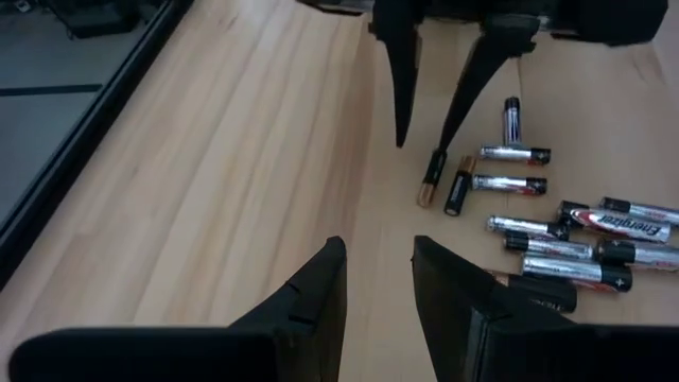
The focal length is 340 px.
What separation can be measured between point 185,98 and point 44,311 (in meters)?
0.217

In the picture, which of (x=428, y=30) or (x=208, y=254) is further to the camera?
(x=428, y=30)

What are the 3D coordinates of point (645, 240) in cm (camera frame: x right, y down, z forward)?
(16.1, 2.5, 18.0)

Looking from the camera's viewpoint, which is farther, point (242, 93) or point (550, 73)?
point (242, 93)

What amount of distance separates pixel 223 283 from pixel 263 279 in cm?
2.9

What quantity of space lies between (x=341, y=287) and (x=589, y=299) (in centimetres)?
16.3

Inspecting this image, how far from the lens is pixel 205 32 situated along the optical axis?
1.344 feet

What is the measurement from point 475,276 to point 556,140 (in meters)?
0.201

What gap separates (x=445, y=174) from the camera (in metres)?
0.236

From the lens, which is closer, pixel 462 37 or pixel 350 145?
pixel 350 145

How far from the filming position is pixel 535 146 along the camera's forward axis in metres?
0.232

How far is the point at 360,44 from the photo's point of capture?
1.092ft

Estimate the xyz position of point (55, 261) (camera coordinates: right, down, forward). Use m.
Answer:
(-0.230, 0.054, 0.273)

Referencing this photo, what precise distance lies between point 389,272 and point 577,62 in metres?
0.220

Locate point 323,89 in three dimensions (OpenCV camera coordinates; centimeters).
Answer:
(-1.7, -9.4, 30.9)

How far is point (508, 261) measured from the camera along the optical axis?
197 millimetres

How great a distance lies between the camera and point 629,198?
0.657ft

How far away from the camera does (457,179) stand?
0.730 ft

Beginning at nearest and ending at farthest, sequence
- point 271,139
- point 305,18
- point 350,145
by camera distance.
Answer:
point 350,145, point 271,139, point 305,18

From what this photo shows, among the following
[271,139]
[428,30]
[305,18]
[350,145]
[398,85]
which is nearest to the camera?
[398,85]

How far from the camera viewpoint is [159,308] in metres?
0.231

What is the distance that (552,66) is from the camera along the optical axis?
10.44 inches

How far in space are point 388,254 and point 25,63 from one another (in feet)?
10.590
